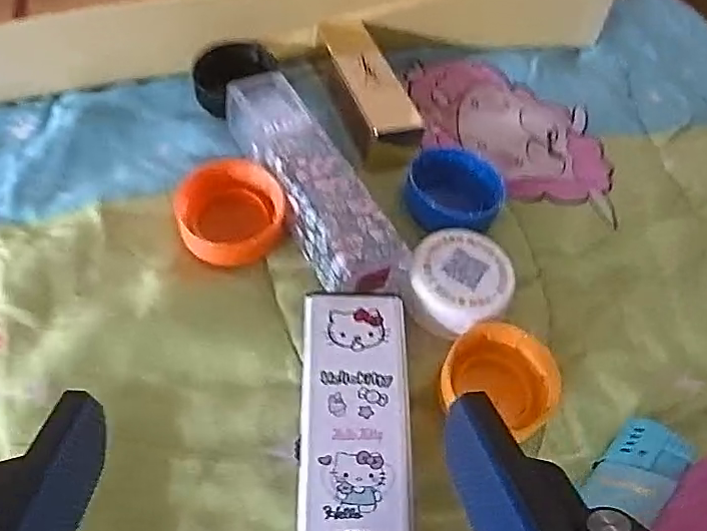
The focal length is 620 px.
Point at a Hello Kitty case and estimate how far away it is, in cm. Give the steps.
Location: (356, 438)
Edges: (298, 451), (411, 454)
Size in pixels = √((411 - 298)² + (454 - 451)²) = 113 px
Real size ≈ 2.5 cm
Distance = focal length · real size / size in pixels = 620 · 2.5 / 113 = 13.7 cm
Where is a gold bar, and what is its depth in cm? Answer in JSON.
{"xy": [375, 87], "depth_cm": 20.0}
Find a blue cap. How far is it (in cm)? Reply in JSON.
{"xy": [455, 186], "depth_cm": 19.0}
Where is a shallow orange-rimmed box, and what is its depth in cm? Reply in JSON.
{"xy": [252, 23], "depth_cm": 21.6}
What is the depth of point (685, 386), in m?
0.150
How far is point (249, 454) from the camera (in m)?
0.139
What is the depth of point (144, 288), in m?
0.165
